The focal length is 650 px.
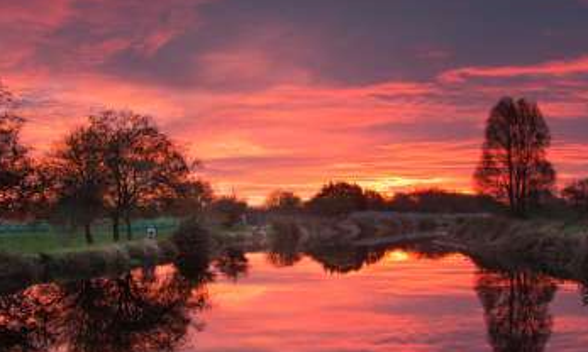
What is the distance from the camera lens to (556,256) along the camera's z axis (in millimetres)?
37354

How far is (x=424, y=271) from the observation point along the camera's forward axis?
119 feet

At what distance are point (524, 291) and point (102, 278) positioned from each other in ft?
71.8

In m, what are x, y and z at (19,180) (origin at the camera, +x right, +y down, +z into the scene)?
(-15.15, 0.25, 35.50)

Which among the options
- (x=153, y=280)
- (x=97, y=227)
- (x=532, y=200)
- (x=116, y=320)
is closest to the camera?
(x=116, y=320)

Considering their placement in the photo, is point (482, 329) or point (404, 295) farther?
point (404, 295)

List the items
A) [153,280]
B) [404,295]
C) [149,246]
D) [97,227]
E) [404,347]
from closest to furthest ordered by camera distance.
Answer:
[404,347] → [404,295] → [153,280] → [149,246] → [97,227]

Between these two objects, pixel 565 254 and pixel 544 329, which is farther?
pixel 565 254

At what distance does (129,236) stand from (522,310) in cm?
4074

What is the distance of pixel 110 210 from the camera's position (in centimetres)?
5321

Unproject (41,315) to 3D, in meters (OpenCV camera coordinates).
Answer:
(-8.85, 4.90, 22.34)

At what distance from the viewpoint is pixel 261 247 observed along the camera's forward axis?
6626 cm

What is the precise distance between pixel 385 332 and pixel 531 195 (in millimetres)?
42611

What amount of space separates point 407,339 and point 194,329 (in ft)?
22.6

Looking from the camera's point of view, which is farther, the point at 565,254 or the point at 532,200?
the point at 532,200

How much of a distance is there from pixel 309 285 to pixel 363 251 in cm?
2826

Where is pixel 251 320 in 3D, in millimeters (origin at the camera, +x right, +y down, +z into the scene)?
(-1424, 4874, 21489)

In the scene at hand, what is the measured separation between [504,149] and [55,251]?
39.4 m

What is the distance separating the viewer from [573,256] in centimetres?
3418

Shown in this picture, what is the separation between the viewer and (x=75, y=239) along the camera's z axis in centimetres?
5648

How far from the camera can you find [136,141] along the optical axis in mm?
55470

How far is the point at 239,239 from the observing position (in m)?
75.8

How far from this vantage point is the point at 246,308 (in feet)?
79.1
